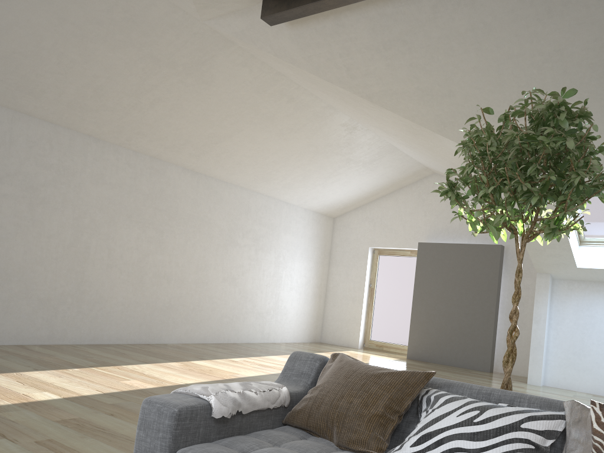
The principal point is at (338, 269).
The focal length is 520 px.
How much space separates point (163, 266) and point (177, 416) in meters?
6.61

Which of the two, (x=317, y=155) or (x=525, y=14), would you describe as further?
(x=317, y=155)

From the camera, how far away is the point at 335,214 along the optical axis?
1151 centimetres

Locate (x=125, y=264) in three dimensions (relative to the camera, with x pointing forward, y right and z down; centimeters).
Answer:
(749, -304, -8)

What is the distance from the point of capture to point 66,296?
22.4 feet

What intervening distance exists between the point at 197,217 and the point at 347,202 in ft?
11.5

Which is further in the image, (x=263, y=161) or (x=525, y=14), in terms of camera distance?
(x=263, y=161)

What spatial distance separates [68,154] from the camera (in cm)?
673

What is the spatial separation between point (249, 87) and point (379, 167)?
358cm

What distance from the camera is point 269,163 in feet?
28.5

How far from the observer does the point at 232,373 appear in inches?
235

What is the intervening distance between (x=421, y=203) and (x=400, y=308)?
7.10ft

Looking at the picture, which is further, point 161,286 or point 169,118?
point 161,286

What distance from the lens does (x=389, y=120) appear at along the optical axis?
6.48m

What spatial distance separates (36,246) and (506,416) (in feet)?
21.1

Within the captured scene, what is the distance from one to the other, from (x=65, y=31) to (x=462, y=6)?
3.86m

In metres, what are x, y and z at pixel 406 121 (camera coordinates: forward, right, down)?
(5.96, 0.78, -1.69)

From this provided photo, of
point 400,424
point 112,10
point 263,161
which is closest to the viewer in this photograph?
point 400,424

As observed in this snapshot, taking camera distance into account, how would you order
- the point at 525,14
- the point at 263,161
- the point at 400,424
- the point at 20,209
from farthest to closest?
the point at 263,161 → the point at 20,209 → the point at 525,14 → the point at 400,424

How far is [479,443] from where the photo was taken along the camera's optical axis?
1.69m

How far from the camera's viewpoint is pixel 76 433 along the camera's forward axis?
312 centimetres

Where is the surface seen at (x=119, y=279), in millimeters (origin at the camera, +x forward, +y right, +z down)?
(7423, -3103, 141)

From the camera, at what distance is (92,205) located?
7.03m
